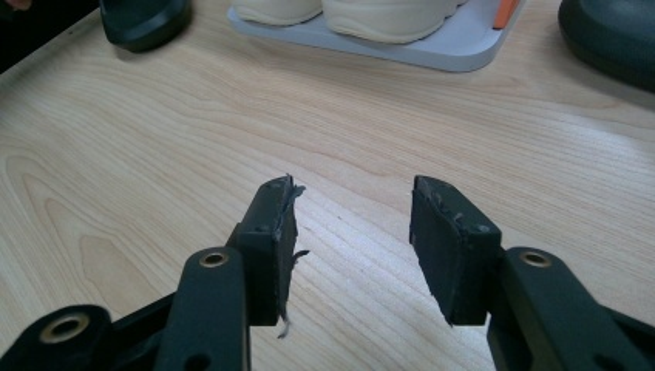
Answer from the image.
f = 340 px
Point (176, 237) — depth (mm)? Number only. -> 195
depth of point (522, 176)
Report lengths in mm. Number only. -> 166
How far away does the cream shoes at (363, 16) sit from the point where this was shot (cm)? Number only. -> 20.9
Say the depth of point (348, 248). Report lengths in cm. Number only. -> 16.7
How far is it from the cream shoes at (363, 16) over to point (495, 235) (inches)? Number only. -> 7.1
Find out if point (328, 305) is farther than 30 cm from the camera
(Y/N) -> N.
